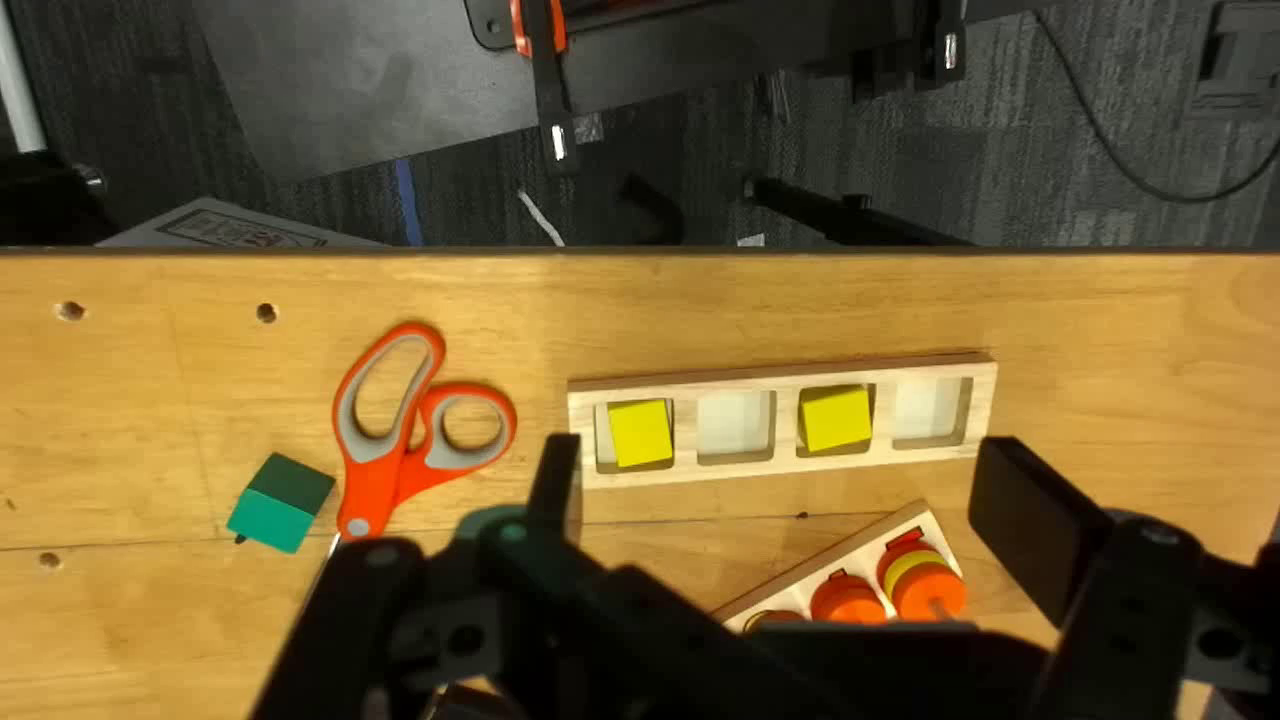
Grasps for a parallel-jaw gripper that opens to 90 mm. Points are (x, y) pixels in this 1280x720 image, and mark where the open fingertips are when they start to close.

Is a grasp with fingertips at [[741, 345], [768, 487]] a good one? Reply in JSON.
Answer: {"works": true}

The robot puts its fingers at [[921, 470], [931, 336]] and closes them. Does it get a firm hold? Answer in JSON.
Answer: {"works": false, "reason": "off_balance"}

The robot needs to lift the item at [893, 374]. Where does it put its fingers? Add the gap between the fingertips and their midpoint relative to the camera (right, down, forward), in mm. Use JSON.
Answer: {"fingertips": [[779, 482], [785, 346]], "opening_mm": 76, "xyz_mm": [70, 27, 372]}

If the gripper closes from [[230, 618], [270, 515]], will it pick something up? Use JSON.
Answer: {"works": false, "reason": "finger_hits_object"}

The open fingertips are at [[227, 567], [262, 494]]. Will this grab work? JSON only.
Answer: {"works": false, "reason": "finger_hits_object"}

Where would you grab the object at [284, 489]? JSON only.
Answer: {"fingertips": [[223, 463], [351, 521]]}

